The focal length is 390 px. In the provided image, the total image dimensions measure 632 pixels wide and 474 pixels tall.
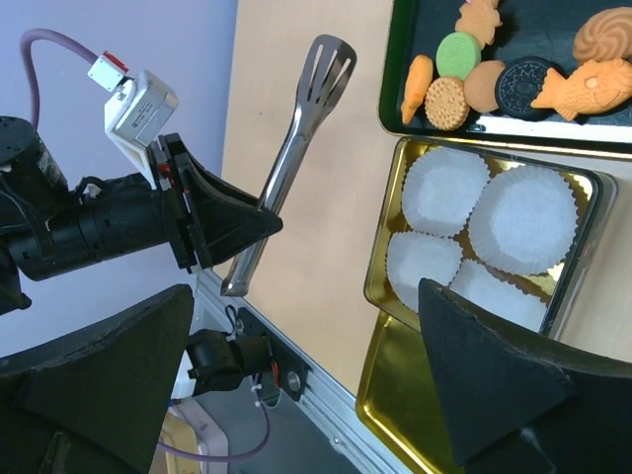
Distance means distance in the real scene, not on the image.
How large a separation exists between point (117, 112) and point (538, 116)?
307mm

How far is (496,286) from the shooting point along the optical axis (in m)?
0.329

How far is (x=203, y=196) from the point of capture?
1.016 ft

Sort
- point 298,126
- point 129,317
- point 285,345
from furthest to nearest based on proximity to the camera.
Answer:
point 285,345
point 298,126
point 129,317

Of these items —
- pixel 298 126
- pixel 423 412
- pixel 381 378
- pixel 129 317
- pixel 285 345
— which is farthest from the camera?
pixel 285 345

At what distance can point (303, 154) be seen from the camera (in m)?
0.344

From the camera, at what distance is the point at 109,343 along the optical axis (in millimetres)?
90

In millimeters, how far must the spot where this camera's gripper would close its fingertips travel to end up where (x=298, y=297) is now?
447

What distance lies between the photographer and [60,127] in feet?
1.997

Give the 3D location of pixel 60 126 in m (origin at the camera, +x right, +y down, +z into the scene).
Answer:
(-0.405, -0.178, 0.608)

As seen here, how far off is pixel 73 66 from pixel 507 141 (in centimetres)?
62.5

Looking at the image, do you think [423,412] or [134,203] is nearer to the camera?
[134,203]

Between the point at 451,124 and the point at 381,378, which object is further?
the point at 381,378

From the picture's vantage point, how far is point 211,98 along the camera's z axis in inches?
29.08

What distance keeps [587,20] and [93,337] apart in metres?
0.365

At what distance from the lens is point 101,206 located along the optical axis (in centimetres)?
29.1

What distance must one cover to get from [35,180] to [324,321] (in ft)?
1.274

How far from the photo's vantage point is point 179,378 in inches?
20.93

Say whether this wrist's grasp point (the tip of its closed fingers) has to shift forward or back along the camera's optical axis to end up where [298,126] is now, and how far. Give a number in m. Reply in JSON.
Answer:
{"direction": "forward", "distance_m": 0.181}

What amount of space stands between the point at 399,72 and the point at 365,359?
1.083 feet

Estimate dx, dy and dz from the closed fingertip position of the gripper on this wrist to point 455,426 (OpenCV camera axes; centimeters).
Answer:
(4.4, 3.3, -4.0)

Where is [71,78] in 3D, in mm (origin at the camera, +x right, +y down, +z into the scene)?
(-381, -249, 596)

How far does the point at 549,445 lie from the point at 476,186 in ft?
1.023

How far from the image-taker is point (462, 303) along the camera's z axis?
11.4 centimetres

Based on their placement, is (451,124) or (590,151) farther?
(451,124)

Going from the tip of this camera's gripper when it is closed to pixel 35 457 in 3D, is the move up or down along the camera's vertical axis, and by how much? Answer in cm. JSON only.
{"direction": "down", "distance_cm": 1.9}

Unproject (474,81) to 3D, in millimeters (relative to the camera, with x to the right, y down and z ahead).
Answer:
(133, -134, 328)
